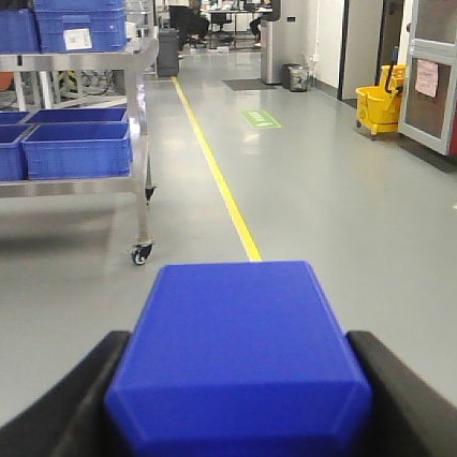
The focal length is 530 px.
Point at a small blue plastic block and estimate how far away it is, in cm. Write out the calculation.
Position in the image: (239, 397)
Edge pixels: (109, 388), (369, 388)
Size in the image = 369 − 109 = 260 px
Real size ≈ 4.4 cm
Depth = focal length × real size / size in the image = 530 × 4.4 / 260 = 9.0 cm
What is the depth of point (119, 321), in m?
1.899
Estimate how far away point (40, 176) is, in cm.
217.0
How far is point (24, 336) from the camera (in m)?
1.825
